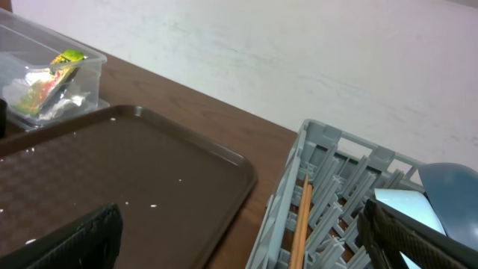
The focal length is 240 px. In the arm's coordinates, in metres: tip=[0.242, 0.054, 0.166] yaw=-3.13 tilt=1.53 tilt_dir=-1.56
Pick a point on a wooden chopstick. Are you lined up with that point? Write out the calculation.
Wooden chopstick: pixel (302, 205)
Where the gripper would land if lowered vertically: below the image
Offset right in the image: about 0.138 m
Offset up in the image: about 0.203 m
Image right, in the arm's axes = (cos(yaw), sin(yaw)) = (cos(-3.13), sin(-3.13)) = (-1.000, -0.012)
Image up, in the arm's axes = (-sin(yaw), cos(yaw)) = (0.012, -1.000)
Move = offset right * image right + offset up * image up = 0.138 * (-1.000, -0.012) + 0.203 * (0.012, -1.000) = (-0.136, -0.205) m
Target = tip + move = (0.242, 0.054) + (-0.136, -0.205) = (0.106, -0.151) m
Distance to move = sqrt((-0.136)^2 + (-0.205)^2) = 0.246 m
Lined up (within 0.02 m)? 0.246 >= 0.02, so no
